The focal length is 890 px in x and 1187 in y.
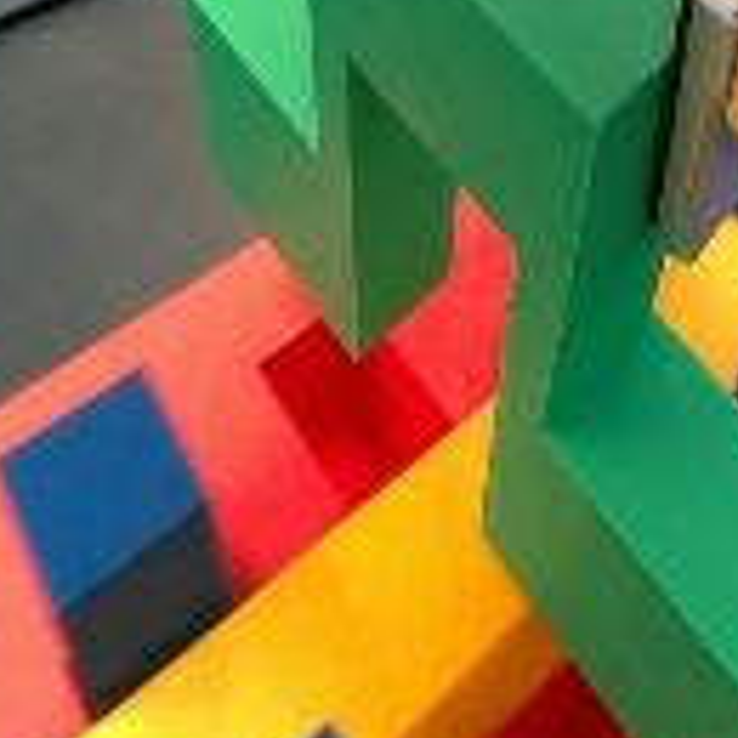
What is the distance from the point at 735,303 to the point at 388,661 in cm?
11.4

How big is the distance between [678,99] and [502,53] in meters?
0.02

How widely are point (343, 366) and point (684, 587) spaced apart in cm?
15.9

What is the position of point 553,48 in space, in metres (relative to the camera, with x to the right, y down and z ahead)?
(0.023, -0.030, 0.106)

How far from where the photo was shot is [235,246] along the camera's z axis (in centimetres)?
35.4

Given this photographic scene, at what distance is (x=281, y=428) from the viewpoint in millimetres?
245

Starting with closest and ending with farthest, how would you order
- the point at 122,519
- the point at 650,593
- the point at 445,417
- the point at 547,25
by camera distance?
the point at 547,25, the point at 650,593, the point at 122,519, the point at 445,417

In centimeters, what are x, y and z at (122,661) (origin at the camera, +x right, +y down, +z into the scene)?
(-4.6, 4.1, 18.0)

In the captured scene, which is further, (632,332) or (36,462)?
(36,462)

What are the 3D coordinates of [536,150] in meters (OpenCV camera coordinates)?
(0.022, -0.021, 0.112)

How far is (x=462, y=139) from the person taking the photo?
0.416ft

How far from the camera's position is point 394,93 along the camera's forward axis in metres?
0.14

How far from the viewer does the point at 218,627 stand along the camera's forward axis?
18.6 cm

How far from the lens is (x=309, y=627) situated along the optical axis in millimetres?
185

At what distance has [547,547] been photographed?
0.535 feet

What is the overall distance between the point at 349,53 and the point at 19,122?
29.4cm

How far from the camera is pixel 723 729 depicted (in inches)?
5.28

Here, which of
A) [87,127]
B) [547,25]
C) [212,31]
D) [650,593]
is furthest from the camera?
[87,127]

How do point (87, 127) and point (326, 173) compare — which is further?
point (87, 127)

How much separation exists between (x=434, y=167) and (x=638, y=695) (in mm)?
85

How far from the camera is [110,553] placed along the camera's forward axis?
164 mm

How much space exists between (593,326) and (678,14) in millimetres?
40

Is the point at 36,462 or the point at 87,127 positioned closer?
the point at 36,462
